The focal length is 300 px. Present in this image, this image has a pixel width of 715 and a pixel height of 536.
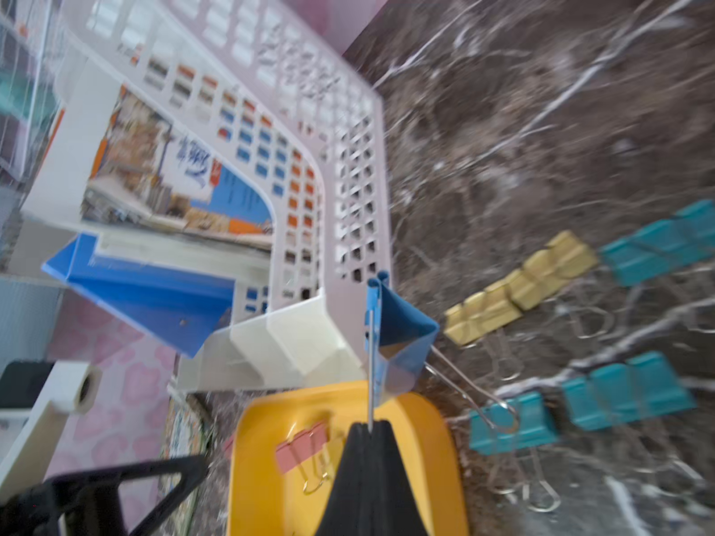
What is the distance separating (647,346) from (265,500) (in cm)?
36.2

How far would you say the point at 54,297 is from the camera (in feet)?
1.875

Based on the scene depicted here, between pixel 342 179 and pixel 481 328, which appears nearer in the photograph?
pixel 481 328

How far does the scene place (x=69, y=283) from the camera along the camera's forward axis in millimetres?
287

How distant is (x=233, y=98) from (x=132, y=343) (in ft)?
2.204

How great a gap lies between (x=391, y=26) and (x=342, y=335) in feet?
1.290

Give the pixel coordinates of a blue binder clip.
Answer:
(399, 343)

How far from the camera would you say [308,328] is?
0.999 feet

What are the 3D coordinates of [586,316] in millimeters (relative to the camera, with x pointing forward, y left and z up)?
(186, -145, -29)

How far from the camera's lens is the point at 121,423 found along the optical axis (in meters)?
0.674

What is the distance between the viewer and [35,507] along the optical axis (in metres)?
0.168

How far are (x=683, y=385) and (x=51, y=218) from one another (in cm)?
44.5

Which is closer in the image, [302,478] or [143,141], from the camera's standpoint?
[143,141]

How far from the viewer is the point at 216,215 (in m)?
0.307

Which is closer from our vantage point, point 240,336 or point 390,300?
point 390,300

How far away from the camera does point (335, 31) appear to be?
47.8 cm

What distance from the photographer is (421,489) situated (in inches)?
6.71

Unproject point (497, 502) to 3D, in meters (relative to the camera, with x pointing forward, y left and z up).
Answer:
(0.199, -0.095, -0.148)
